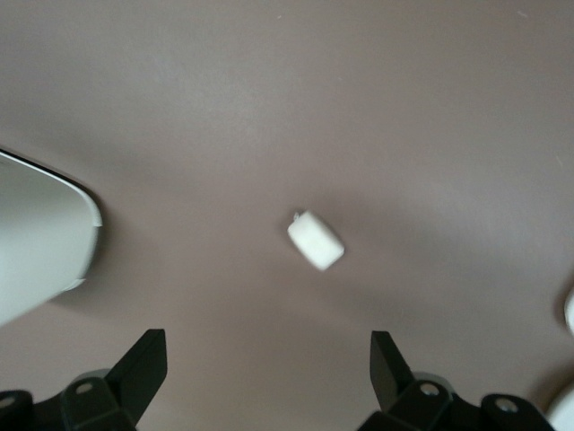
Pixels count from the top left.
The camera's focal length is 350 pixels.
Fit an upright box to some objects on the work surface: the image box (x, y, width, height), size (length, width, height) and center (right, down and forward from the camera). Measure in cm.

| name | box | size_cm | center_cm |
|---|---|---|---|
| small white object | [288, 211, 56, 59] | [6.2, 3.8, 3.1] | [3.1, 2.5, 38.8] |

